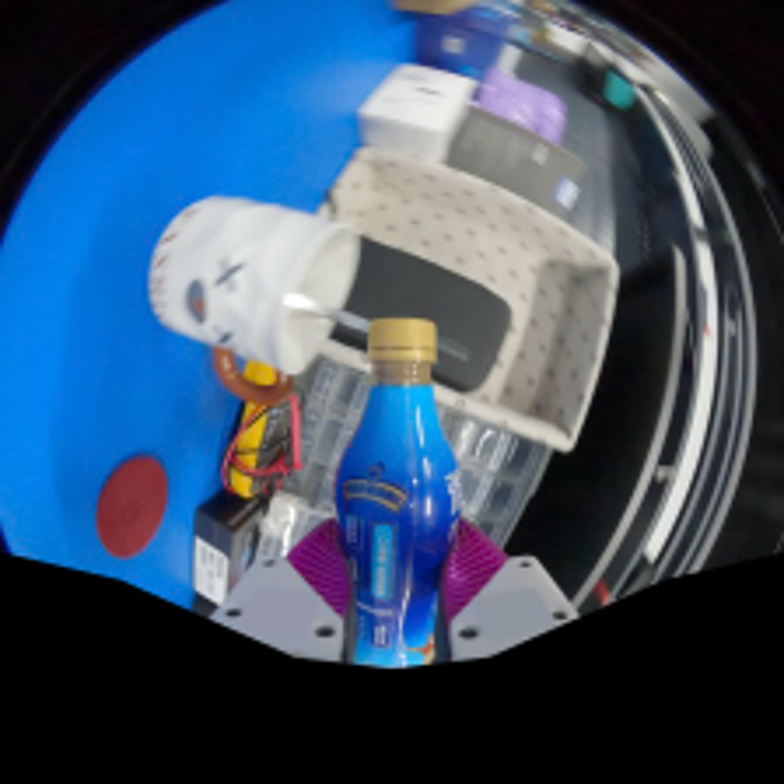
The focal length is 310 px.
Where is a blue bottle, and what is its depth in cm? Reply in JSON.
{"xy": [397, 526], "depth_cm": 10.1}
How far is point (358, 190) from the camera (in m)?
0.319
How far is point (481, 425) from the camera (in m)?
0.386
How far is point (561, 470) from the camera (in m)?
0.429
